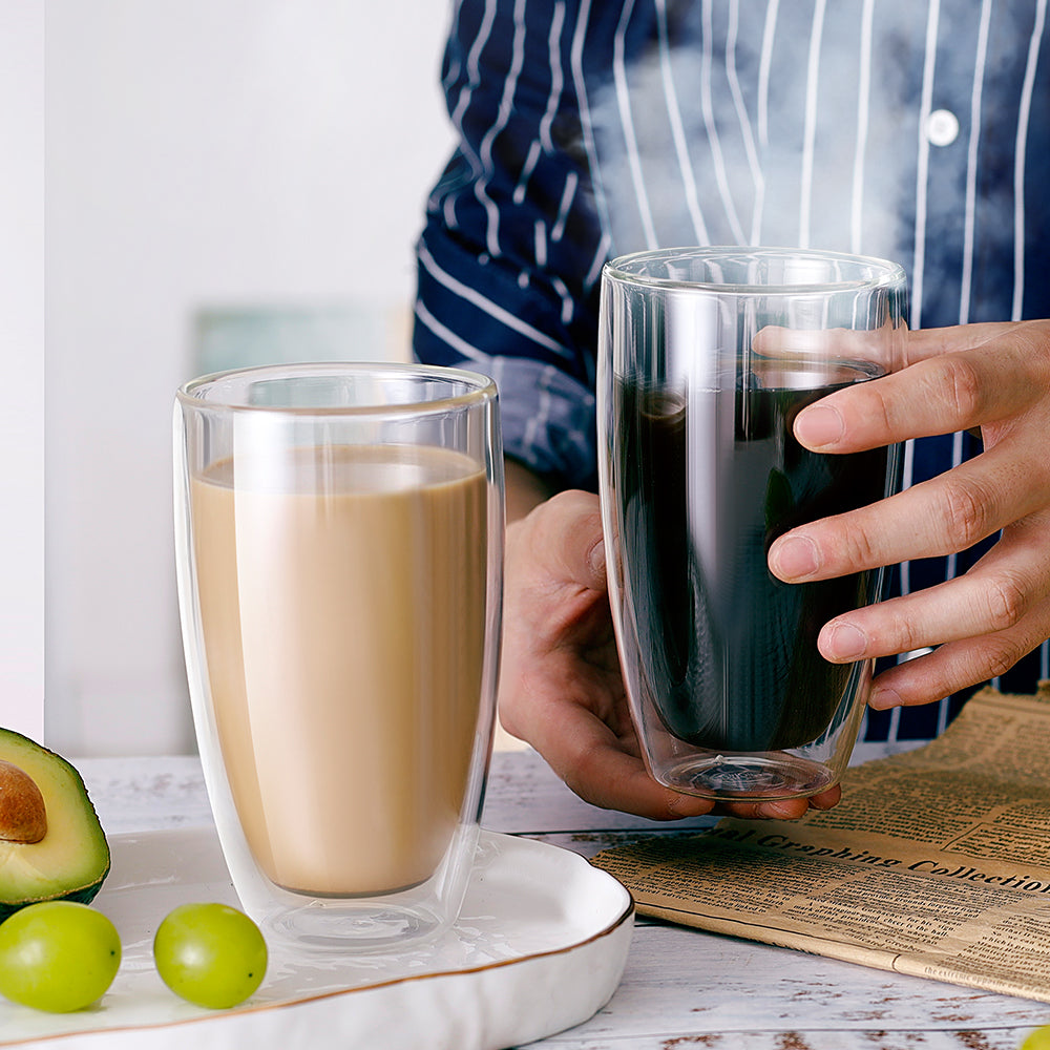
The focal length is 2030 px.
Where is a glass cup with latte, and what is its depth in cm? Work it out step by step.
Pixel: (342, 637)
Endpoints: (334, 364), (355, 948)
Size in pixels = sqrt((355 - 334)^2 + (948 - 364)^2) = 584 px
Real size ≈ 14.9 cm
Distance = focal length * real size / size in pixels = 2030 * 14.9 / 584 = 51.8 cm
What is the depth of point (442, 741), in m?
0.528
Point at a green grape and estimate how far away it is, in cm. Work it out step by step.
Pixel: (210, 954)
Endpoints: (156, 930), (261, 979)
Size in pixels = sqrt((261 - 156)^2 + (979 - 930)^2) = 116 px
Real size ≈ 2.7 cm
Distance = focal length * real size / size in pixels = 2030 * 2.7 / 116 = 47.2 cm
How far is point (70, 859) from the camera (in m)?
0.527
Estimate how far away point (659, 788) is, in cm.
61.3
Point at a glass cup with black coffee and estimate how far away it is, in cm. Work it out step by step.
Pixel: (732, 504)
Endpoints: (732, 798), (740, 248)
Size in pixels = sqrt((740 - 732)^2 + (798 - 248)^2) = 550 px
Real size ≈ 15.5 cm
Distance = focal length * real size / size in pixels = 2030 * 15.5 / 550 = 57.2 cm
